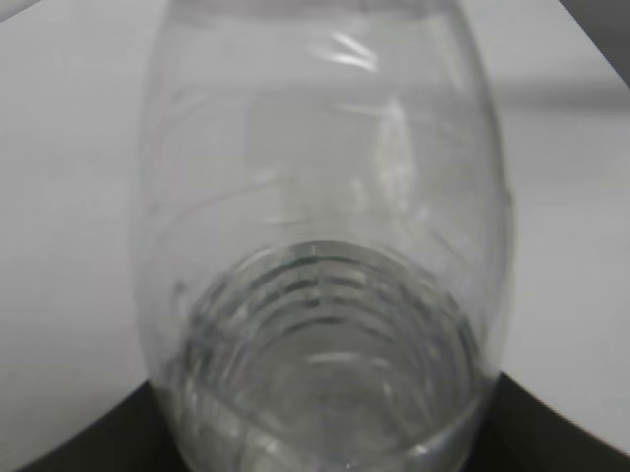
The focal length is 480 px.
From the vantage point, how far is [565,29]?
41.2cm

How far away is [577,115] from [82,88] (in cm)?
33.5

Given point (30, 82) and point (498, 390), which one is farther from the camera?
point (30, 82)

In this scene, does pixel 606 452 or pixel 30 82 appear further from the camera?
pixel 30 82

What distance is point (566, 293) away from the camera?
7.56 inches

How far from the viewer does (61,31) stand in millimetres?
444

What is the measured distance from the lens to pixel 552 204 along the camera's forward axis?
0.238 meters

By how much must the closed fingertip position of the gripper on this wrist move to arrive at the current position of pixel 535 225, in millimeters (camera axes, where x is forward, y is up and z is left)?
(106, 33, -99)

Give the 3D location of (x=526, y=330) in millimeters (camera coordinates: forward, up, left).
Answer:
(178, -41, -77)

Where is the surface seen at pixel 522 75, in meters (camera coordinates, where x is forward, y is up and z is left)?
(0.349, 0.104, -0.148)

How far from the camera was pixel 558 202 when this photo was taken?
0.239 m

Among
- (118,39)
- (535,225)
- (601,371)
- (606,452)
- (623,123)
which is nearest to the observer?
(606,452)

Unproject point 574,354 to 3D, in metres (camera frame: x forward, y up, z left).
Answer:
(0.169, -0.046, -0.090)

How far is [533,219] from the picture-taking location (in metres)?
0.229

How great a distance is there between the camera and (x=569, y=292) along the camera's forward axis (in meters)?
0.192

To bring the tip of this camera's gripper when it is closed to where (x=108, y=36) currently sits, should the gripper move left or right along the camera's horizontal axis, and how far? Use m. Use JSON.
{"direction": "left", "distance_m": 0.186}

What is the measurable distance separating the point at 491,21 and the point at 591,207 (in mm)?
262

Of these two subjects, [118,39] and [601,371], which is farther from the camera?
[118,39]

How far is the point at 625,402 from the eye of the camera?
15.4 cm

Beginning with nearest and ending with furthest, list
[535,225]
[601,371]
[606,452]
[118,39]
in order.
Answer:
[606,452], [601,371], [535,225], [118,39]

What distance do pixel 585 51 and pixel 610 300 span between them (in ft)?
0.864

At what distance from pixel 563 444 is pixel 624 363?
4.65 inches

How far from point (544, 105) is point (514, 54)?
0.083 m

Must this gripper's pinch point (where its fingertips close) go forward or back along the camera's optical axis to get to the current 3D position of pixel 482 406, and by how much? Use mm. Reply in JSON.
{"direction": "back", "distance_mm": 34}

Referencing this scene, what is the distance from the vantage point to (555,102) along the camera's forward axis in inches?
12.42

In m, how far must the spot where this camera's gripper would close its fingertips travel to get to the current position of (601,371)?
0.104
